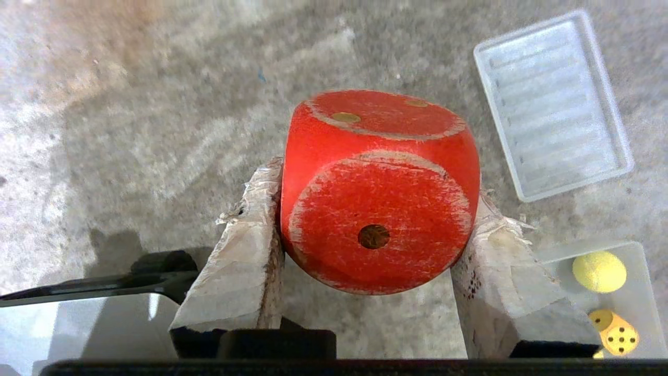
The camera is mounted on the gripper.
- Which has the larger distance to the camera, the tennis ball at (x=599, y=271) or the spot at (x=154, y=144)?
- the spot at (x=154, y=144)
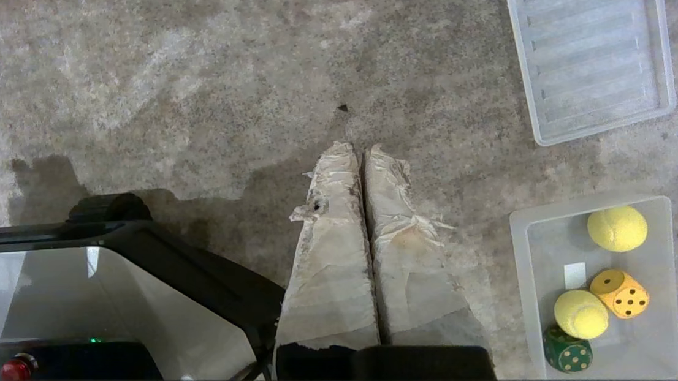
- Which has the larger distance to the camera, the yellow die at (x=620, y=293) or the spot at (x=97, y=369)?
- the yellow die at (x=620, y=293)
